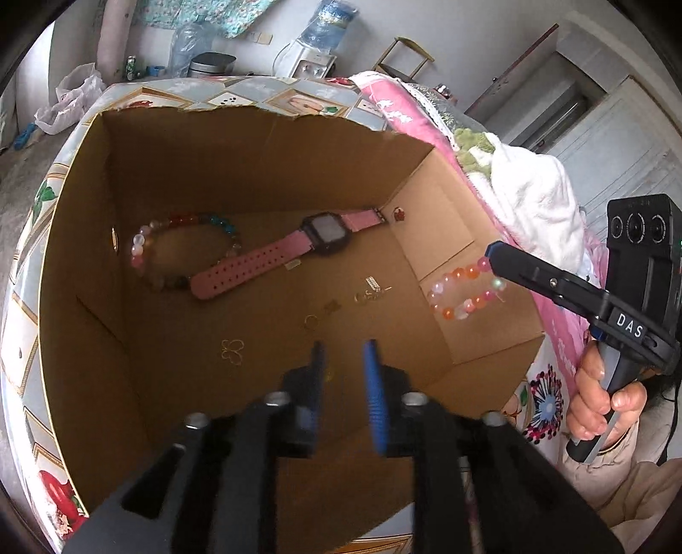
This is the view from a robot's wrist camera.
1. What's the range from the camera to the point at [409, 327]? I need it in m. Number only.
0.25
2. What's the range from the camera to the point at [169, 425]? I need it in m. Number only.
0.12
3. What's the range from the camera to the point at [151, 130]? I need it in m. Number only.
0.10
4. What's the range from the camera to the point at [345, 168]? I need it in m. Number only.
0.22
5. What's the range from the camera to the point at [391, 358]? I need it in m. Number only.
0.22
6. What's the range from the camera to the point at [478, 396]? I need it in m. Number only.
0.14
